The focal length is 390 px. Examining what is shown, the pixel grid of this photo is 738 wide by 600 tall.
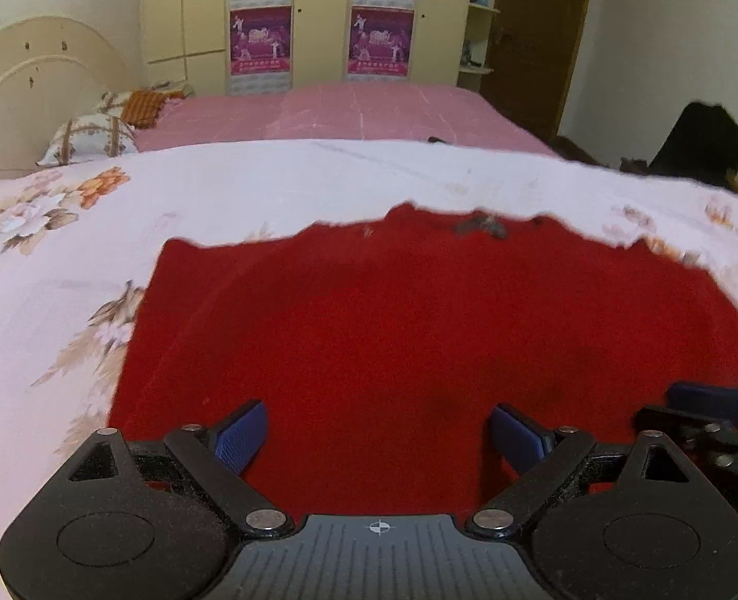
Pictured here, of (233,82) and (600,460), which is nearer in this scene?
(600,460)

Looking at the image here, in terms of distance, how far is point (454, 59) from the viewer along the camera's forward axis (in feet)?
7.060

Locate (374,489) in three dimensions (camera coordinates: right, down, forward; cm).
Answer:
(0.2, 6.6, 12.6)

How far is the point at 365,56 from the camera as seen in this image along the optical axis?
209.0 cm

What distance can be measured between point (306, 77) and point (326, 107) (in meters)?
1.097

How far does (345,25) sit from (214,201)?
7.458ft

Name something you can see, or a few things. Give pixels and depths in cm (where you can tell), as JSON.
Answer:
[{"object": "black bag", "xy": [701, 143]}, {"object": "dark door", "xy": [530, 44], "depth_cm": 241.5}, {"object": "white floral bedsheet", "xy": [277, 184], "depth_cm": 32.0}, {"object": "pink bed", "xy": [359, 112], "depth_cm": 126.3}, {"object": "red knitted sweater", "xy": [432, 330], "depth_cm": 18.5}]

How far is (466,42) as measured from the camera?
238.5cm

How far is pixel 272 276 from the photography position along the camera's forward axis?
20.8 cm

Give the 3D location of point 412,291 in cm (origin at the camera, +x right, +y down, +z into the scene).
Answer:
(2.3, -0.5, 20.7)

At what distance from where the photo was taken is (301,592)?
0.044m

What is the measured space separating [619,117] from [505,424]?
10.559 ft

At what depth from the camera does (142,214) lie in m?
0.281

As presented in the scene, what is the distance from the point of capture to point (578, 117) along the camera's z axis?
2.821m

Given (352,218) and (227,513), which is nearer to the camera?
(227,513)

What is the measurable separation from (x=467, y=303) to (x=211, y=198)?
22.3 cm

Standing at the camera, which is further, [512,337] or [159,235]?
[159,235]

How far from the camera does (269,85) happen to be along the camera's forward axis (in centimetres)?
213.6
